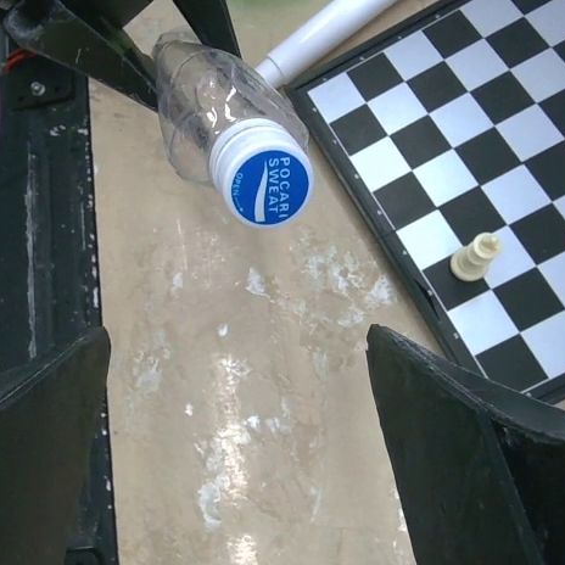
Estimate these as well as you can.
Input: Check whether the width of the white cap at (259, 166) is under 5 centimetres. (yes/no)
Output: Yes.
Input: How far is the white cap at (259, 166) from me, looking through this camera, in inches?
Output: Close to 5.6 inches.
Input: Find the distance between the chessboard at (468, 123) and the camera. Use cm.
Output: Approximately 37.1 centimetres.
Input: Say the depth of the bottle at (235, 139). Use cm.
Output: 15.0 centimetres.
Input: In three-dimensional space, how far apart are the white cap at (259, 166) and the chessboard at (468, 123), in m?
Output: Approximately 0.299 metres.
